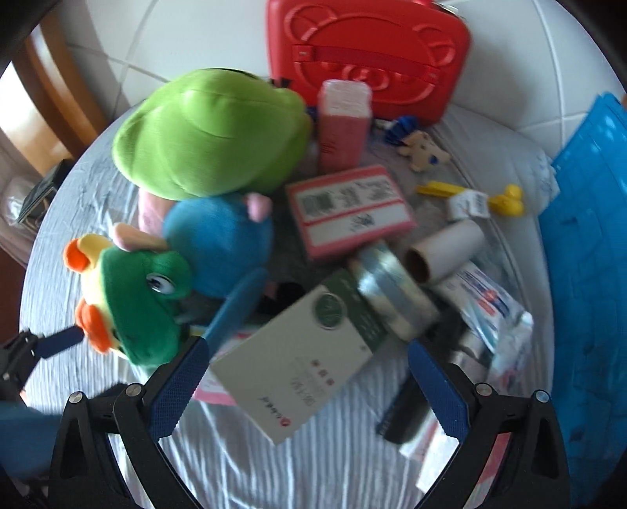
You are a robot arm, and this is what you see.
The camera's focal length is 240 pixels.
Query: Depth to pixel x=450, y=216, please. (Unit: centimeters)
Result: approx. 26.1 centimeters
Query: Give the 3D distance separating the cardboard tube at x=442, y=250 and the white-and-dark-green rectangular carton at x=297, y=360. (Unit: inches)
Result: approx. 7.0 inches
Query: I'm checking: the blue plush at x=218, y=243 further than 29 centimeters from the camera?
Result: no
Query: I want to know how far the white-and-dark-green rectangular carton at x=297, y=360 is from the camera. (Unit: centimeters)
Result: approx. 16.0 centimeters
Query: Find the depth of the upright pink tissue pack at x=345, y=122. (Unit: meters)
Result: approx. 0.199 meters
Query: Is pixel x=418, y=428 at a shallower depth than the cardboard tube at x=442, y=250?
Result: yes
